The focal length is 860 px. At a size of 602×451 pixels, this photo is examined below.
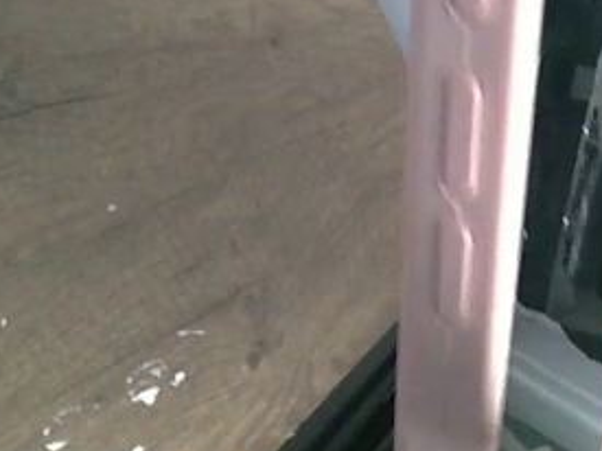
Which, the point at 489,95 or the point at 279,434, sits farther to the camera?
the point at 279,434

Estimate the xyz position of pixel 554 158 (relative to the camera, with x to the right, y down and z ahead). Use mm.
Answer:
(45, -12, 149)

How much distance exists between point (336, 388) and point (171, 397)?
4.62 inches

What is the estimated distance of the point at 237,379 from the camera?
17.28 inches

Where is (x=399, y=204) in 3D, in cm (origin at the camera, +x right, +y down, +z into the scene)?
(7.0, -1.5, 60.9)

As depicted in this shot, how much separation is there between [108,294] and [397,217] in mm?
256

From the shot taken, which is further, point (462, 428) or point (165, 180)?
point (165, 180)

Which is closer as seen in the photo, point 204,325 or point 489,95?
point 489,95

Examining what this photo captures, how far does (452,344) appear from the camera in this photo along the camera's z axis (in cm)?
8.7

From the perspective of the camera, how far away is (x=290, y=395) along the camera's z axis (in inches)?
18.23

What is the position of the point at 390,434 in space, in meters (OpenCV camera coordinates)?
(0.053, 0.122, 0.505)

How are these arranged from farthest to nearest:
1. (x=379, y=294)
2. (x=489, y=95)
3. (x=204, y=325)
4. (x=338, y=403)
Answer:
1. (x=379, y=294)
2. (x=338, y=403)
3. (x=204, y=325)
4. (x=489, y=95)

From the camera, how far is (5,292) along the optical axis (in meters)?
0.361

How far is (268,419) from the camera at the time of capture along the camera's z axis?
1.463ft

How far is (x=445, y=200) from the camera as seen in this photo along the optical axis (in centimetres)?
8.0

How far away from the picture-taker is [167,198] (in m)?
0.441

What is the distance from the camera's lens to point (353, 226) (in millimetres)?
556

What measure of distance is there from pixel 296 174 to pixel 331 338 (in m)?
0.101

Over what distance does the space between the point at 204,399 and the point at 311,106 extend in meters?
0.221

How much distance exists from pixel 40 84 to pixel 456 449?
13.76 inches

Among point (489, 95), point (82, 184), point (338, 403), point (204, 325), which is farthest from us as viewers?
point (338, 403)

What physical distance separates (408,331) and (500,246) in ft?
0.050

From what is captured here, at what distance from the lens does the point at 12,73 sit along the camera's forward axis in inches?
15.61
